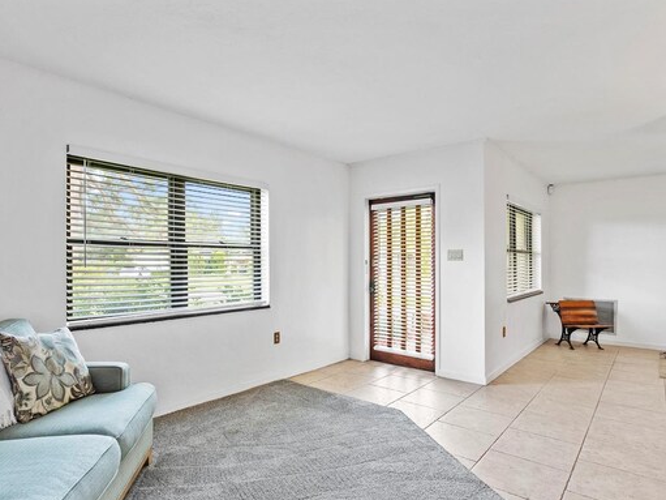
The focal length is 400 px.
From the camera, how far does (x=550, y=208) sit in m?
6.64

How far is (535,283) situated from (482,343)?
8.70 feet

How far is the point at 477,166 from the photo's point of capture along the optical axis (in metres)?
4.18

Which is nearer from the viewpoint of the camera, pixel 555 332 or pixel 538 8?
pixel 538 8

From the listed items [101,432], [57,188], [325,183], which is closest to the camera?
[101,432]

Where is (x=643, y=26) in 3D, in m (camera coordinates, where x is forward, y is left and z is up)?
(2.24, -1.61, 1.16)

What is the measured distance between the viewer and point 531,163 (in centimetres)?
526

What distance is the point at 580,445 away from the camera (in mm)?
2757

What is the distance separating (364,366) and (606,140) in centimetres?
349

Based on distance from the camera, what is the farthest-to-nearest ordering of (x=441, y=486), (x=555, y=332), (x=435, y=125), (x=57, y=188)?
(x=555, y=332), (x=435, y=125), (x=57, y=188), (x=441, y=486)

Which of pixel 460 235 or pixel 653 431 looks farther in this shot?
pixel 460 235

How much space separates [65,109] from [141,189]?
71 centimetres

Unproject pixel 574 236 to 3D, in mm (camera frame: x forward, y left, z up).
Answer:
(6469, -3710, 193)

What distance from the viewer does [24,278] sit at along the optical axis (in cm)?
241

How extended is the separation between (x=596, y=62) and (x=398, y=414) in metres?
2.78

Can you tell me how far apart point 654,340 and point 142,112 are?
6.96 meters

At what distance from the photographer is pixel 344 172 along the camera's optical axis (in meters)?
5.14

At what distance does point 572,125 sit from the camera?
3833mm

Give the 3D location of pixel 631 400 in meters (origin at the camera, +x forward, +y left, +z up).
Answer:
(3.68, -2.62, -1.33)

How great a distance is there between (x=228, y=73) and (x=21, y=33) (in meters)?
1.13

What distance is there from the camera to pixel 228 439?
271 centimetres

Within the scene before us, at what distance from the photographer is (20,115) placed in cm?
244
